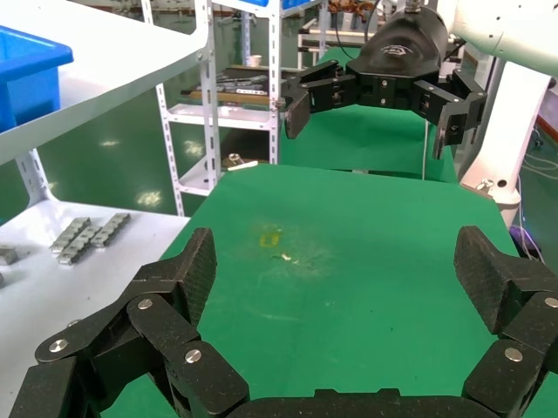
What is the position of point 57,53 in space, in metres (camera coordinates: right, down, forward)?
(-0.208, -0.147, 0.373)

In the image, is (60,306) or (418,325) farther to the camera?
(60,306)

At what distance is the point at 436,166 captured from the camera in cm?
128.3

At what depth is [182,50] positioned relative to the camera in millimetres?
622

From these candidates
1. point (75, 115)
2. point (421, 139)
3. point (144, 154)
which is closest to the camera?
point (75, 115)

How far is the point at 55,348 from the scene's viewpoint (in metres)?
0.095

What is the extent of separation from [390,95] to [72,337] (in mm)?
296

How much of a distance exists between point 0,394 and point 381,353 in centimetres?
50.6

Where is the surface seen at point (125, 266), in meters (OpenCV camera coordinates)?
(-0.293, 0.112, 0.749)

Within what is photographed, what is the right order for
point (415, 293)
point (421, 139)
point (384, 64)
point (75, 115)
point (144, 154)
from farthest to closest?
1. point (144, 154)
2. point (421, 139)
3. point (415, 293)
4. point (75, 115)
5. point (384, 64)

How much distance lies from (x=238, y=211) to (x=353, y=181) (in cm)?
26.9

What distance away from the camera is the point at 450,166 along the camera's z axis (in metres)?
1.270

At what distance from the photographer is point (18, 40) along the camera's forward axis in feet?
1.274

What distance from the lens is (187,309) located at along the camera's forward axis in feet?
0.406

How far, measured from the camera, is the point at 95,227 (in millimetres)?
844

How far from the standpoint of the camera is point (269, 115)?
1533 mm

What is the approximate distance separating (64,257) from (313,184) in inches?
20.00

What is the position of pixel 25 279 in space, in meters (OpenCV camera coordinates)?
(-0.453, 0.128, 0.712)

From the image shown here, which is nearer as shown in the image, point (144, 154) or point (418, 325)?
point (418, 325)

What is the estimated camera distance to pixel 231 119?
59.34 inches

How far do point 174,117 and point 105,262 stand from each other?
2.913 ft

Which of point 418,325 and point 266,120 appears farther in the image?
point 266,120

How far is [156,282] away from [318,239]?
0.546 metres
